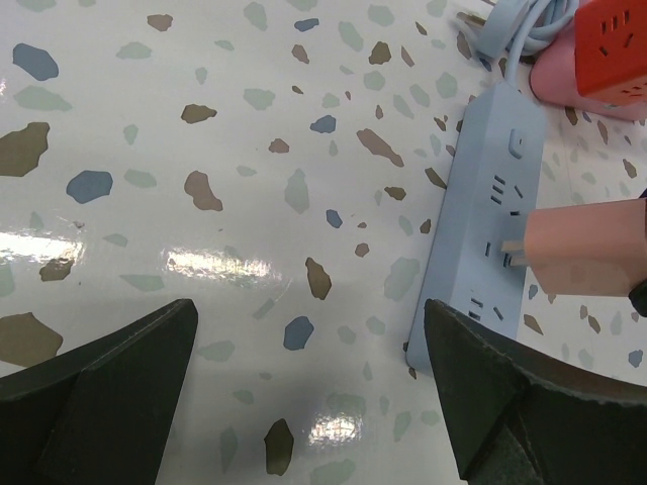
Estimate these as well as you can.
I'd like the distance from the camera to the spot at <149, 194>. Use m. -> 0.155m.
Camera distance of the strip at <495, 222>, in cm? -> Its depth is about 19.9cm.
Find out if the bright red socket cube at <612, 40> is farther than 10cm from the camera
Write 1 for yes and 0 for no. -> 1
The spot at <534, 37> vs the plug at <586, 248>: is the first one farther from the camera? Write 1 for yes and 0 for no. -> 1
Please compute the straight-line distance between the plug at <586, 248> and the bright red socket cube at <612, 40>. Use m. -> My estimate is 0.163m.
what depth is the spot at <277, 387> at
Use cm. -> 16.1cm from the camera.
